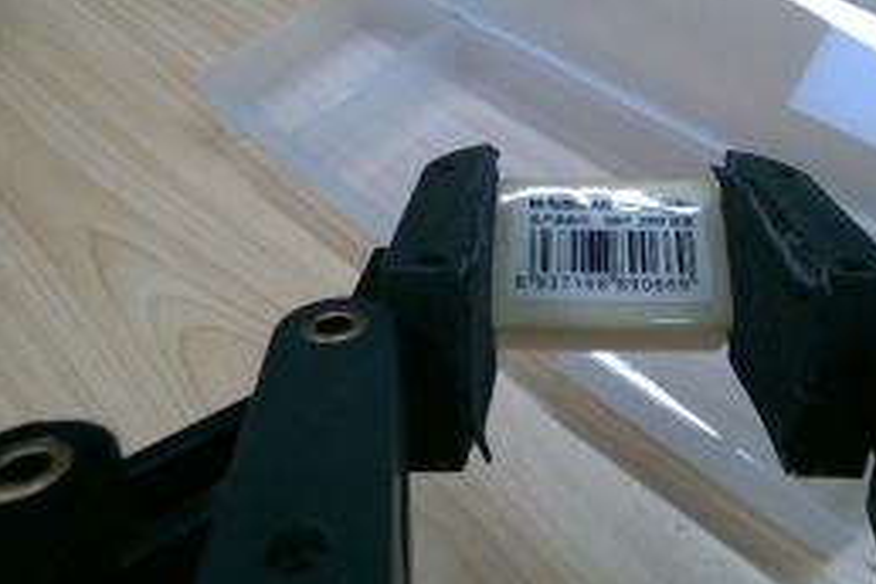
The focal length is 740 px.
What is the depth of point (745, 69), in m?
0.206
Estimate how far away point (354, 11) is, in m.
0.260
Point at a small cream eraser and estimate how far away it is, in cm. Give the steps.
Location: (612, 269)
Opposite edges: (612, 181), (612, 348)
Size in the image = 348 - 181 = 167 px
Actual size ≈ 2.3 cm
Depth = focal length * actual size / size in the image = 740 * 2.3 / 167 = 10.2 cm
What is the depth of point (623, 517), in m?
0.160
